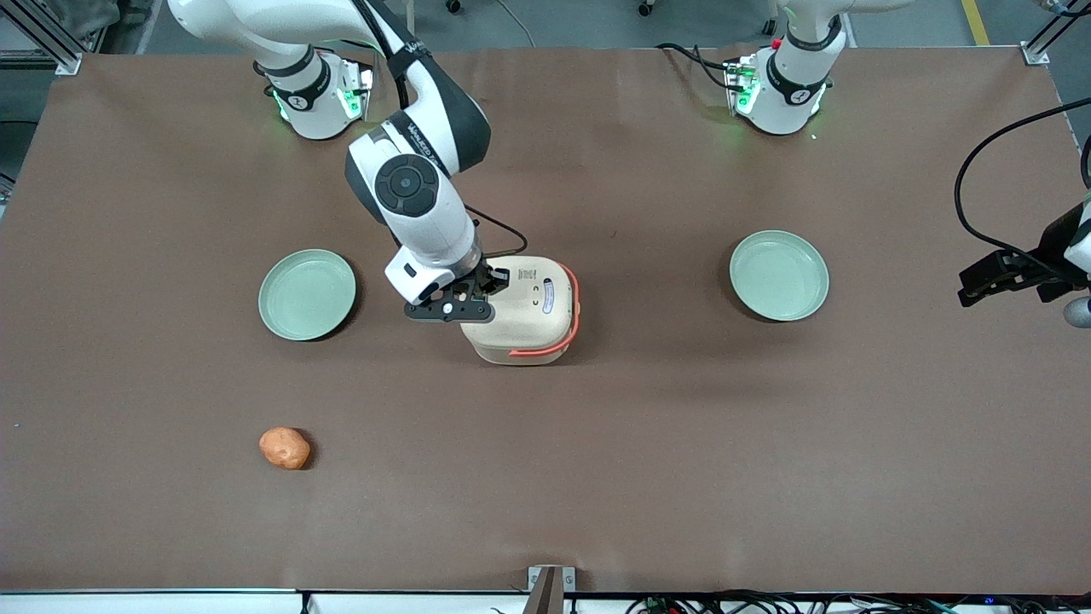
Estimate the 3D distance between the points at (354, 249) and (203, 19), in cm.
47.0
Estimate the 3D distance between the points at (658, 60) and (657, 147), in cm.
24.2
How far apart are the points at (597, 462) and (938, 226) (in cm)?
87.8
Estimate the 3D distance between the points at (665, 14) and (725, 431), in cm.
210.5
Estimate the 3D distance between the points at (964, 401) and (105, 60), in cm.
206.0
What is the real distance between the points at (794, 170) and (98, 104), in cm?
163.0
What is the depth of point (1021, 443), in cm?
102.6
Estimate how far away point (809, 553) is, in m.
0.97
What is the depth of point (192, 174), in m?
1.27
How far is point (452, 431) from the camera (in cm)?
105.6
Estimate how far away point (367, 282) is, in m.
1.16
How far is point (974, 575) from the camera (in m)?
0.95
